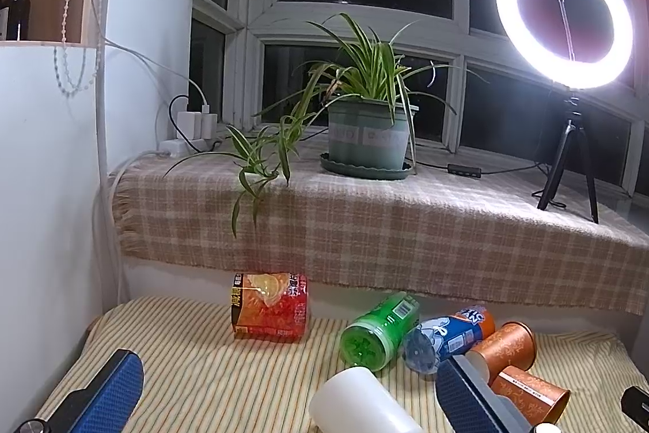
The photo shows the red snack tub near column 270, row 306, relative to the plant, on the left.
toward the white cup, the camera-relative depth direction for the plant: closer
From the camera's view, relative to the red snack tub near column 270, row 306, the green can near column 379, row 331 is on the right.
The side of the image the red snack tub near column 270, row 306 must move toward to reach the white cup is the right.
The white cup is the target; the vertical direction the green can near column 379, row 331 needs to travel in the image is down.
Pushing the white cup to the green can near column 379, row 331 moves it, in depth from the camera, farther
